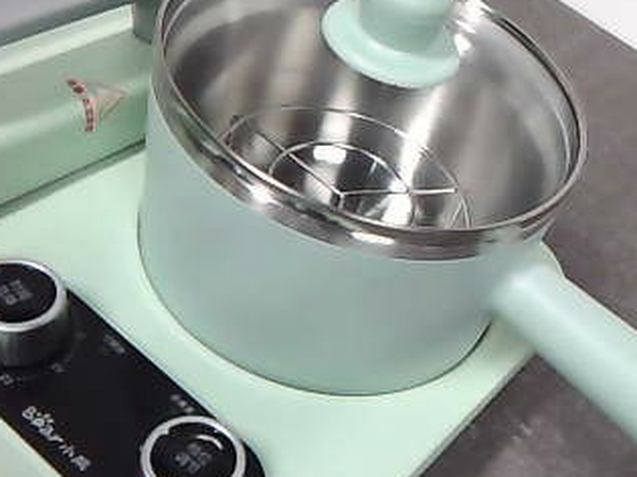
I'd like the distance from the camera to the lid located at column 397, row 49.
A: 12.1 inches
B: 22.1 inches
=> A
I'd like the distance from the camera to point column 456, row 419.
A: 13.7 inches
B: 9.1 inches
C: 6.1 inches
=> A
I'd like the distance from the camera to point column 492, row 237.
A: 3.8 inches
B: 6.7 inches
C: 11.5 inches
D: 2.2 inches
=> C
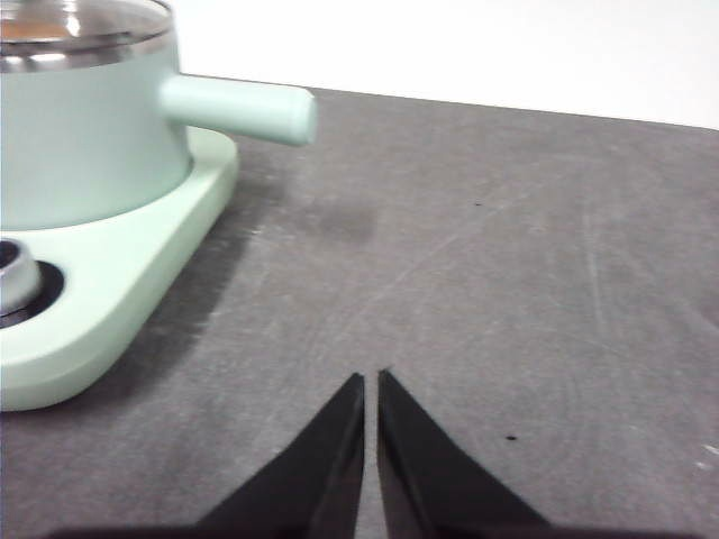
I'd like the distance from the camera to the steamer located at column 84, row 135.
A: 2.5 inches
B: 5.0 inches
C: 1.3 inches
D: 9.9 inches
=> D
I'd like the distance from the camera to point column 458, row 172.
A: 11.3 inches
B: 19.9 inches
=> B
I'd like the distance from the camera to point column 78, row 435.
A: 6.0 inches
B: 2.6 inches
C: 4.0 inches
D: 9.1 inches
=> D
